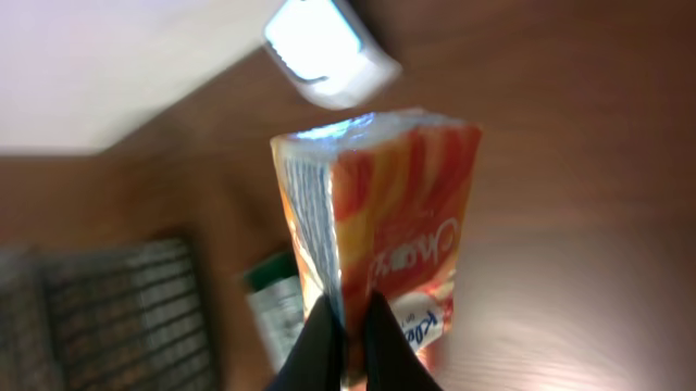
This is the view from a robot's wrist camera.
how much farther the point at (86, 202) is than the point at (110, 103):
24 centimeters
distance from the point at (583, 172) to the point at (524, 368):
22 centimeters
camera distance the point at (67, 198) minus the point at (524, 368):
48 centimeters
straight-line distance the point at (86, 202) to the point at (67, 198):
4 centimeters
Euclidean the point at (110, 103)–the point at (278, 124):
36 centimeters
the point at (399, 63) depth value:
42 centimeters
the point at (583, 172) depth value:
34 centimeters
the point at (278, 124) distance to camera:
54 centimeters
